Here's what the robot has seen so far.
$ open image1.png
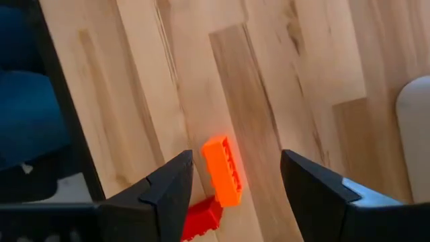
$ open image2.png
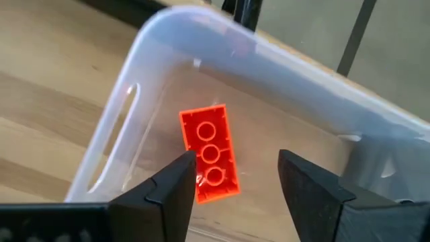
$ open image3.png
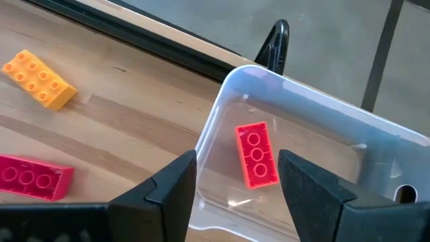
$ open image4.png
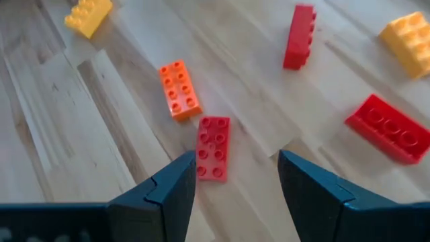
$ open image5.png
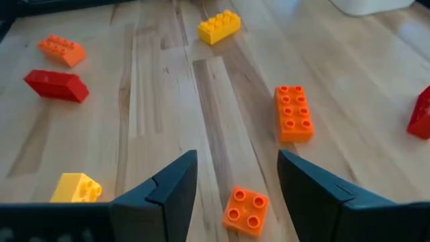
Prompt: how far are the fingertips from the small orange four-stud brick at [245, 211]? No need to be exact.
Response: 86 millimetres

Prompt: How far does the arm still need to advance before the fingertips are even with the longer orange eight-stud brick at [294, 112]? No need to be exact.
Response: 124 millimetres

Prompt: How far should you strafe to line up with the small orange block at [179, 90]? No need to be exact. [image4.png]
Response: 55 millimetres to the left

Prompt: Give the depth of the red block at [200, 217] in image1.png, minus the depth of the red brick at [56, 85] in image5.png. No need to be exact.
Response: -36 millimetres

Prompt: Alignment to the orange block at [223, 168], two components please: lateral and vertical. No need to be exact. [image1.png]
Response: 6 millimetres to the left, 61 millimetres down

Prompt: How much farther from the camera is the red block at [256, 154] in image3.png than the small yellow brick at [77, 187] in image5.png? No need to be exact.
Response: 49 millimetres

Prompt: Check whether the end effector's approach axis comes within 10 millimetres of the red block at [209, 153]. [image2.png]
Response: no

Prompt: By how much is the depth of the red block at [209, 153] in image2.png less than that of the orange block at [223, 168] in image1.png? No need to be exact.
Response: 59 millimetres

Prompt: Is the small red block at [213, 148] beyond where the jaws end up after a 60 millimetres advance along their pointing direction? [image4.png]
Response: yes

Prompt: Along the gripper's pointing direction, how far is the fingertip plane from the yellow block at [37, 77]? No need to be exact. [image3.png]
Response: 132 millimetres

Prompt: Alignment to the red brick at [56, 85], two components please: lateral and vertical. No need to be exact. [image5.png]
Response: 206 millimetres to the left, 5 millimetres up

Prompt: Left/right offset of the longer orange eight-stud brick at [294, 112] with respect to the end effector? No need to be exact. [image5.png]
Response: 69 millimetres to the right

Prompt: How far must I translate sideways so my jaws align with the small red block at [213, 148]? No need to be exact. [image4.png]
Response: 16 millimetres to the left

